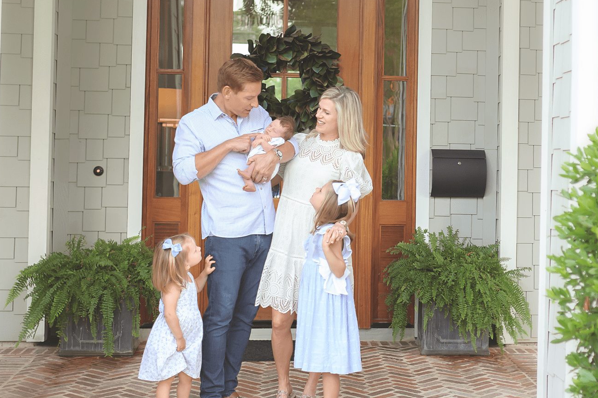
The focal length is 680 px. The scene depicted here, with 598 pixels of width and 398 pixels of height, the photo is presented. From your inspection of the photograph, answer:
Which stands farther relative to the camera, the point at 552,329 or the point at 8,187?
the point at 8,187

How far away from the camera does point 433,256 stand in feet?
14.8

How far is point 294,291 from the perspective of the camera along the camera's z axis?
3332 millimetres

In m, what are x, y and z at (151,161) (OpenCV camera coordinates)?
(-1.04, -0.27, 4.82)

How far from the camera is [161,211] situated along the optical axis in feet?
15.8

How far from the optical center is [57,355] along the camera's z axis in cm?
437

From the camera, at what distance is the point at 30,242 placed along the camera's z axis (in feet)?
14.8

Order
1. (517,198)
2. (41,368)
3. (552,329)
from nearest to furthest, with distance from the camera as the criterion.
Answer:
1. (552,329)
2. (41,368)
3. (517,198)

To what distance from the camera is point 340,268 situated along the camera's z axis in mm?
3085

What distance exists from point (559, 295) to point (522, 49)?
3.04 m

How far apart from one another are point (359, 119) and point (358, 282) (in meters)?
1.85

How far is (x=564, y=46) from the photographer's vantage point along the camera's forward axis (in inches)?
106

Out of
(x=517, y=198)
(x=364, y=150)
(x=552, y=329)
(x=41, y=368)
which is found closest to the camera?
(x=552, y=329)

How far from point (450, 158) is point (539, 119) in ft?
2.23

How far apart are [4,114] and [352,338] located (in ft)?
9.38

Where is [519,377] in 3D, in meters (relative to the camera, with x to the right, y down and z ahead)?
(1.31, 1.06, 4.08)

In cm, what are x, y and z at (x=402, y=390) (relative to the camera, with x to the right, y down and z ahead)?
(57, 106, 379)

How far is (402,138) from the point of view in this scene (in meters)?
4.96

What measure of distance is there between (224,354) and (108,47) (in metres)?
2.50

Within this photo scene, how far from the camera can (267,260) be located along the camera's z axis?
335 cm

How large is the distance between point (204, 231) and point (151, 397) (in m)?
1.00

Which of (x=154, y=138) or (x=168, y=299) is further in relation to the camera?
(x=154, y=138)

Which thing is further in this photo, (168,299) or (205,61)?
(205,61)
